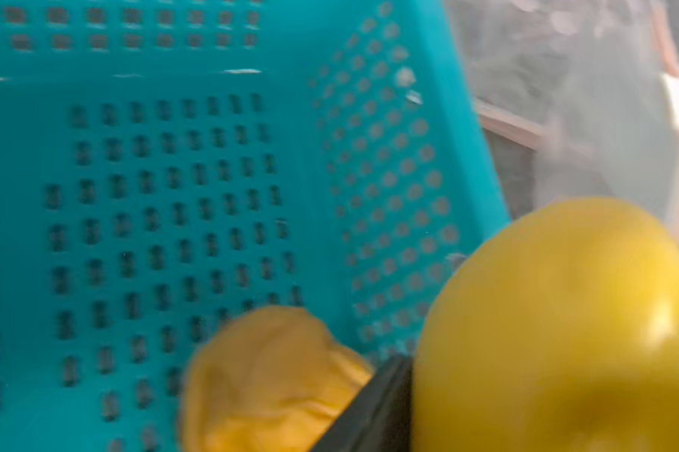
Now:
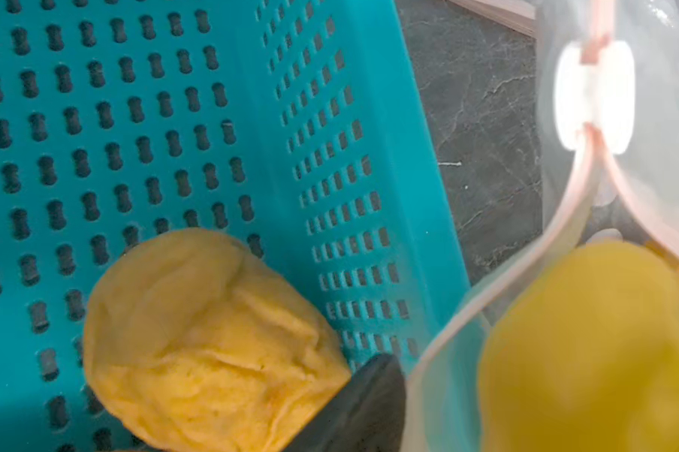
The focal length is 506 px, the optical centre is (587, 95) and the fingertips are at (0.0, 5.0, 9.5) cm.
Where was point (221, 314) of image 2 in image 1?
[319, 373]
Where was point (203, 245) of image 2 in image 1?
[297, 313]
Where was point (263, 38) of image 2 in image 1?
[325, 145]
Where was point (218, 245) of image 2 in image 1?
[308, 314]
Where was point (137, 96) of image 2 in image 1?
[208, 197]
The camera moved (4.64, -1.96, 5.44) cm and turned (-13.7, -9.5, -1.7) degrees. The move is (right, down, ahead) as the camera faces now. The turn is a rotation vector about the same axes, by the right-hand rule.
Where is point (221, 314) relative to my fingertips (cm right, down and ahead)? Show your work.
In image 1: (319, 373)
Lens distortion: small
Without the rotation = (319, 373) rotated by (13.7, 9.5, 1.7) degrees = (432, 213)
Shift in x = 432 - 221 = 211 px
Pixels from centre = 432 - 587 = -155 px
Depth = (focal length * move right - pixels from centre * move ahead) / shift = (506 * 4.64 - (-155) * 5.44) / 211 = (2347.84 - (-843.2)) / 211 = 3191.04 / 211 = 15.1 cm
Right of the camera ~ -11.0 cm
Down from the camera ~ 6.1 cm
From the fingertips = (right, down, depth) - fingertips = (-11.0, 6.1, 15.1) - (0.0, 5.0, 9.5) = (-11.0, 1.1, 5.6) cm
Between the fingers? no
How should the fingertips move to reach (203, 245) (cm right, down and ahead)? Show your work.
In image 1: (297, 313)
Lens distortion: small
Without the rotation = (297, 313) rotated by (13.7, 9.5, 1.7) degrees = (410, 164)
Shift in x = 410 - 203 = 207 px
Pixels from centre = 410 - 587 = -177 px
Depth = (focal length * move right - pixels from centre * move ahead) / shift = (506 * 4.64 - (-177) * 5.44) / 207 = (2347.84 - (-962.88)) / 207 = 3310.72 / 207 = 16.0 cm
Right of the camera ~ -12.2 cm
Down from the camera ~ 4.4 cm
From the fingertips = (right, down, depth) - fingertips = (-12.2, 4.4, 16.0) - (0.0, 5.0, 9.5) = (-12.2, -0.6, 6.5) cm
Between the fingers? no
